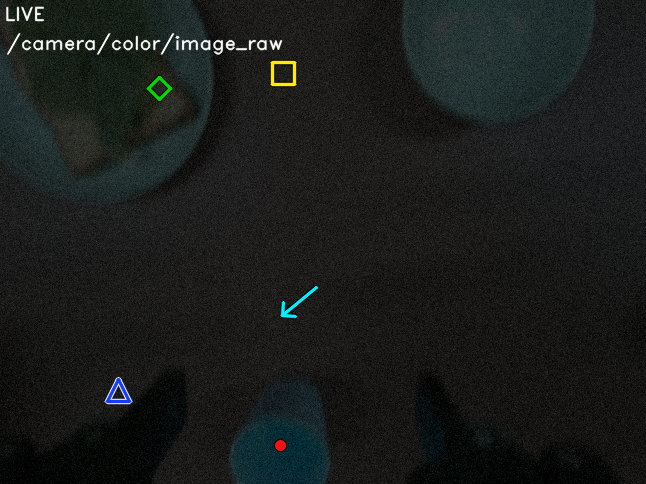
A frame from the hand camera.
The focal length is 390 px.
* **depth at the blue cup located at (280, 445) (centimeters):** 36.0
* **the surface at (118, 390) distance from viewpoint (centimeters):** 37.5
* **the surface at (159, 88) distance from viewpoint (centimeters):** 30.7
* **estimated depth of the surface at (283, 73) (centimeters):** 32.8
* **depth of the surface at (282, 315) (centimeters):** 36.4
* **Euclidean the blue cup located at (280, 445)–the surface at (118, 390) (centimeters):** 16.5
